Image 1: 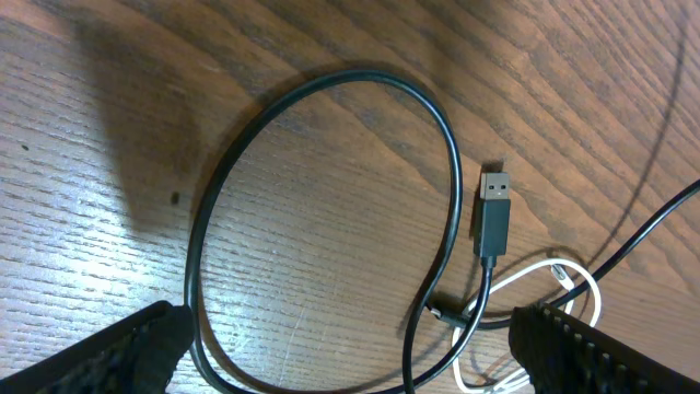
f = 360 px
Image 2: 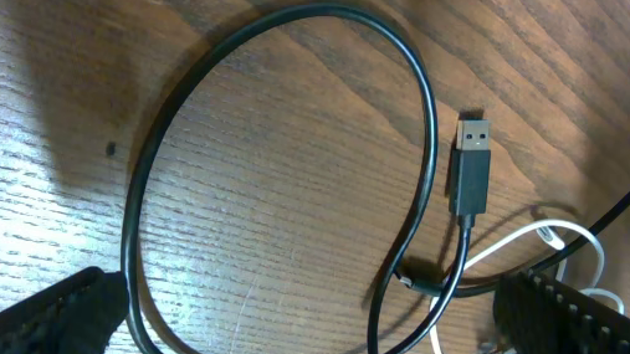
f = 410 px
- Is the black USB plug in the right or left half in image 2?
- Right
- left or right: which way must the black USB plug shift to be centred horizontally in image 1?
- Left
